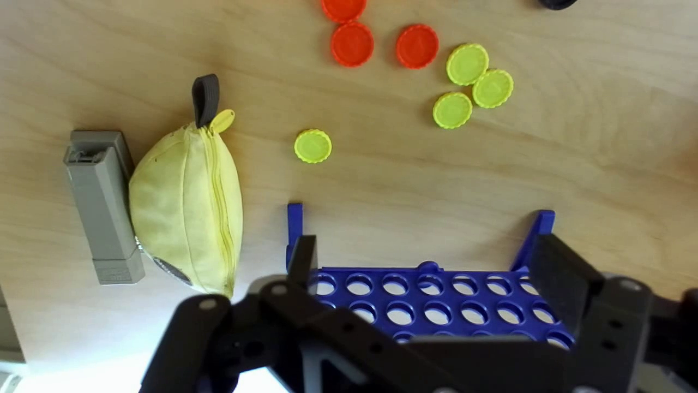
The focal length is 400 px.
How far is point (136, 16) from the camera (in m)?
0.28
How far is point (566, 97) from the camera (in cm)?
33.4
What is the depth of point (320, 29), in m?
0.29
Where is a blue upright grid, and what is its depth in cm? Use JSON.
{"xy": [416, 299], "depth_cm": 36.9}
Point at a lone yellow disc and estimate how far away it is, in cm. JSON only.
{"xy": [312, 146], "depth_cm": 34.9}
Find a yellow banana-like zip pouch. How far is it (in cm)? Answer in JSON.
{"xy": [185, 207], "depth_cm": 33.4}
